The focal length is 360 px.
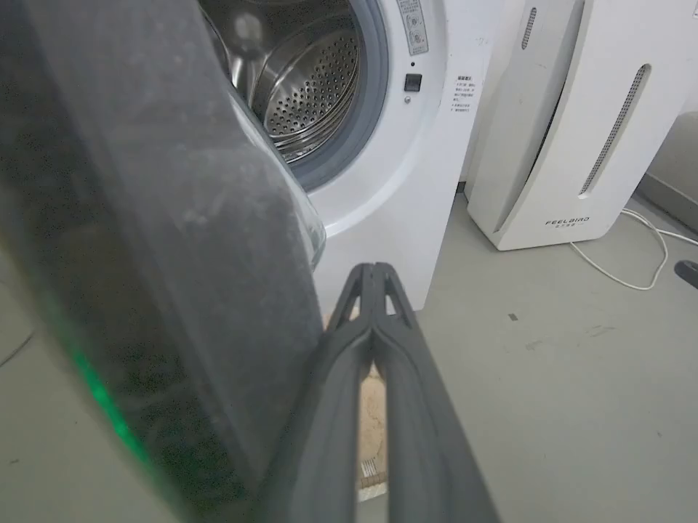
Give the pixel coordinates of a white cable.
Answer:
(665,256)

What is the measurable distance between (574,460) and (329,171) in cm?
61.5

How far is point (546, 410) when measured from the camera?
24.62 inches

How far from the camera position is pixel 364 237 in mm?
589

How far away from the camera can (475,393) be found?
64.8 centimetres

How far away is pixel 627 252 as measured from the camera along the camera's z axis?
99.0cm

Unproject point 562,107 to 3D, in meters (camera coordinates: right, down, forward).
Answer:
(0.436, -0.316, 0.681)

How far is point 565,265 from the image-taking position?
36.81 inches

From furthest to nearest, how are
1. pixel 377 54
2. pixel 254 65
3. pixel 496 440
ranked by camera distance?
pixel 254 65 → pixel 496 440 → pixel 377 54

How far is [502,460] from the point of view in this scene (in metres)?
0.558

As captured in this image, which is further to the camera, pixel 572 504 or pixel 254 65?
pixel 254 65

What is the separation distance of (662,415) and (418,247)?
572mm

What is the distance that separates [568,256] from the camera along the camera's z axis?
96.5cm

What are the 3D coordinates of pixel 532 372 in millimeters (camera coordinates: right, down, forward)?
(366, 224, 687)

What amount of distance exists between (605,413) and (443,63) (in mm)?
673

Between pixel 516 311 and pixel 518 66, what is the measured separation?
58.4 centimetres

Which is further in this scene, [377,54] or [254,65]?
[254,65]

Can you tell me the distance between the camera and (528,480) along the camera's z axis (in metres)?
0.535
